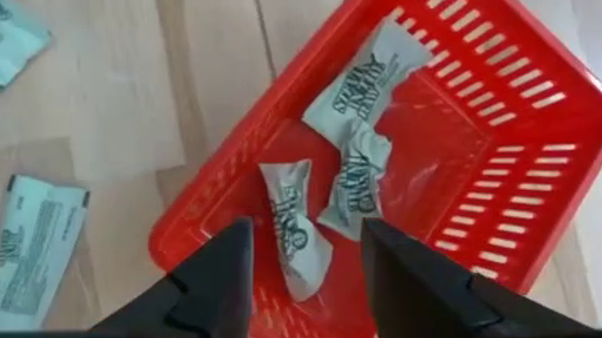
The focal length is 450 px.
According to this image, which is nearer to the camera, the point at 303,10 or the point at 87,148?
the point at 87,148

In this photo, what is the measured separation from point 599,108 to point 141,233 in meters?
0.19

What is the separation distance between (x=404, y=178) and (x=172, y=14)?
127 millimetres

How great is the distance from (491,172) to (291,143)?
0.10 meters

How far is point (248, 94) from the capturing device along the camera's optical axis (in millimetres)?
197

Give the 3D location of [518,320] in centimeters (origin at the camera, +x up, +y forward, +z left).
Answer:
(-2.1, 6.5, -3.0)

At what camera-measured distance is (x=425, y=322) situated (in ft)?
0.26

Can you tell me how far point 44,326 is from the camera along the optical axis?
0.17 metres

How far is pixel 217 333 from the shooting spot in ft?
0.20

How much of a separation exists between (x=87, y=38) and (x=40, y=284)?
99 millimetres

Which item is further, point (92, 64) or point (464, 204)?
point (464, 204)

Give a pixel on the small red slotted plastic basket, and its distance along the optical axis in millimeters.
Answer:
[526,140], 209 millimeters

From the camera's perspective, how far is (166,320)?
0.195ft

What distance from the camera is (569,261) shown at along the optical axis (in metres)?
0.24

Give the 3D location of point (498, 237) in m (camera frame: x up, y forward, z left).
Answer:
(-0.027, 0.185, -0.079)

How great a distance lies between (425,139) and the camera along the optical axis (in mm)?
216

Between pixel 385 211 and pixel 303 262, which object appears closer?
pixel 303 262

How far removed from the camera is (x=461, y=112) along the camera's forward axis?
0.22m
